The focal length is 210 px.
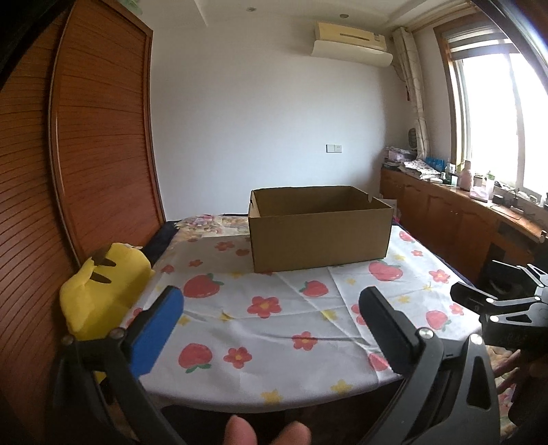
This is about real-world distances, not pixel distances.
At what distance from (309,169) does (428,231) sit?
1.345m

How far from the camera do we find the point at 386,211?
398mm

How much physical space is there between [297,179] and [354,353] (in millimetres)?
2059

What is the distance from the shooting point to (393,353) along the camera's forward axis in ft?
0.215

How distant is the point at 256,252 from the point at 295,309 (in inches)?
5.46

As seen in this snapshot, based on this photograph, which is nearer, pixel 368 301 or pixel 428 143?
pixel 368 301

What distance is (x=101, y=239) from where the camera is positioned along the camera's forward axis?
0.632m

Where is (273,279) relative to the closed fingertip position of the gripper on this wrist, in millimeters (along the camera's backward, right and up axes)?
(-276, 4, -68)

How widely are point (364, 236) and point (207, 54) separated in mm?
2316

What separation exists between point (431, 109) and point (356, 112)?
856mm

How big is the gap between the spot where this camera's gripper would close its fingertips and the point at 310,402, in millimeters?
176

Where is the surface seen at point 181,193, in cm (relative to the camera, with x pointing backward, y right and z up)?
(-215.3, -99.3, 37.8)

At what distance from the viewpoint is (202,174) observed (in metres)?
2.092

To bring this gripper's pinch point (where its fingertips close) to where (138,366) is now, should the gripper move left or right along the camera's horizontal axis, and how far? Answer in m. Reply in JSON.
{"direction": "left", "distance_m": 0.052}

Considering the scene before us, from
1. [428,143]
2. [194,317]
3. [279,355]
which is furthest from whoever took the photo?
[428,143]

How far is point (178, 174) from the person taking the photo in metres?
2.070

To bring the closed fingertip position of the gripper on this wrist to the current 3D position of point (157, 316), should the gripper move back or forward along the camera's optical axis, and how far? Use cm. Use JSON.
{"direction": "back", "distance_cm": 5.1}

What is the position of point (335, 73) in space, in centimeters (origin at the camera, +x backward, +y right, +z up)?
(-170.2, 66.8, 162.6)

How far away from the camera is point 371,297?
0.305 ft

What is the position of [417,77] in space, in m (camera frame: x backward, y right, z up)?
(-1.331, 1.484, 1.525)

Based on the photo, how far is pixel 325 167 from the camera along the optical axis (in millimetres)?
2123

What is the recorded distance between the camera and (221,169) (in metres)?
2.085

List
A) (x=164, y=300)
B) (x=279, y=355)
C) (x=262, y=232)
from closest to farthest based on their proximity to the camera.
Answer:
(x=164, y=300), (x=279, y=355), (x=262, y=232)

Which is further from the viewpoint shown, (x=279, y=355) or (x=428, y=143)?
(x=428, y=143)

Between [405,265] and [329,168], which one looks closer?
[405,265]

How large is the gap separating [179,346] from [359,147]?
92.33 inches

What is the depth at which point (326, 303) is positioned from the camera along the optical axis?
0.332 metres
